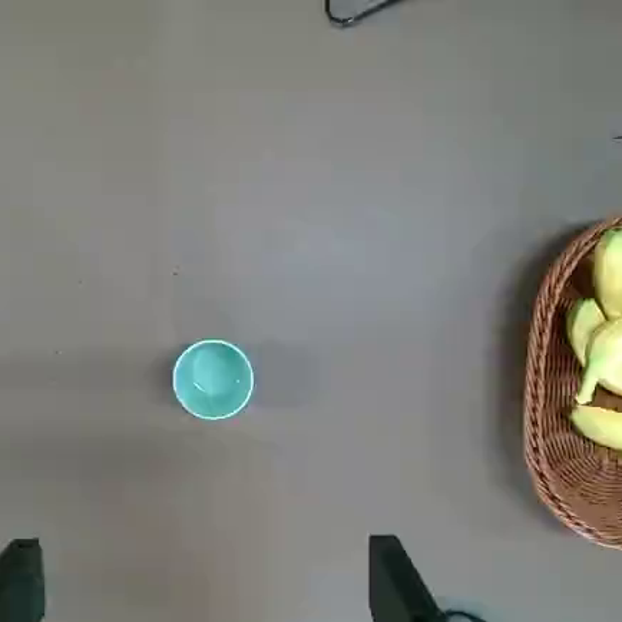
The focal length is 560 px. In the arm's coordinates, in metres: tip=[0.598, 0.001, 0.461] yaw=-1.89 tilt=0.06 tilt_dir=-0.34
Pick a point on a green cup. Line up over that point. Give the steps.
Green cup: pixel (212, 373)
Going straight down, the gripper lands at: (234, 375)
Error right in the picture ≈ -0.022 m
Error up in the picture ≈ 0.001 m
Picture right, in the arm's axes = (cos(yaw), sin(yaw)) = (cos(-1.89), sin(-1.89)) = (-0.314, -0.949)
Picture up, in the arm's axes = (-sin(yaw), cos(yaw)) = (0.949, -0.314)
Move = error right × picture right + error up × picture up = -0.022 × (-0.314, -0.949) + 0.001 × (0.949, -0.314) = (0.008, 0.021) m
Goal = tip + move = (0.598, 0.001) + (0.008, 0.021) = (0.606, 0.022) m
Length of the move = √(0.008² + 0.021²) = 0.022 m
Already lined up (within 0.02 m)? 0.022 ≥ 0.02, so no
